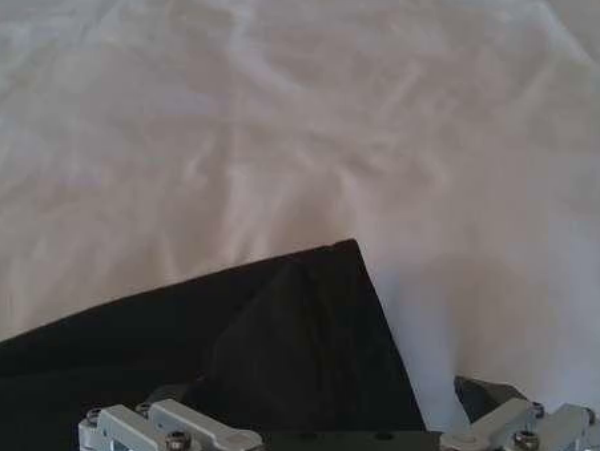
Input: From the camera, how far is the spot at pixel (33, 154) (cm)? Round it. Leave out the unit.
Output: 42
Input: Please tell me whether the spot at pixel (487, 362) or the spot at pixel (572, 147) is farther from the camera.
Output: spot at pixel (572, 147)
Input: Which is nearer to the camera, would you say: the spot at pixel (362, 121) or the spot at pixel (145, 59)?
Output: spot at pixel (362, 121)
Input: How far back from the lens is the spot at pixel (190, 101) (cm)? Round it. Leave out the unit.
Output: 43
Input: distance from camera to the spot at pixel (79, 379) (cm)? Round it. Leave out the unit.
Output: 24
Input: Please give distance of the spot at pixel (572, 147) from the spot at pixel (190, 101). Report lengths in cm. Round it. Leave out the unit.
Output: 29
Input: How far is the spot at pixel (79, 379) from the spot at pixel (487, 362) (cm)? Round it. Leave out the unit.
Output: 18
